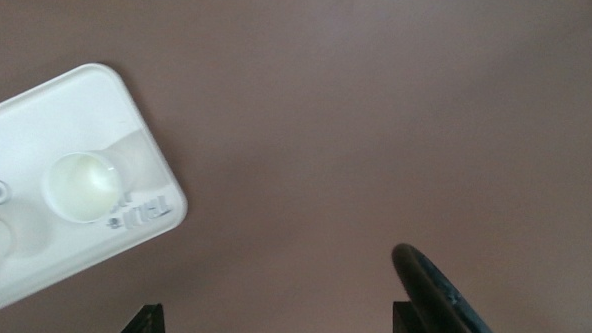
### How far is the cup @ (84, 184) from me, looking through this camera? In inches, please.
18.7

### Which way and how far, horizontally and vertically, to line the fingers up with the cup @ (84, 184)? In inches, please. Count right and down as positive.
-10.1, -0.1

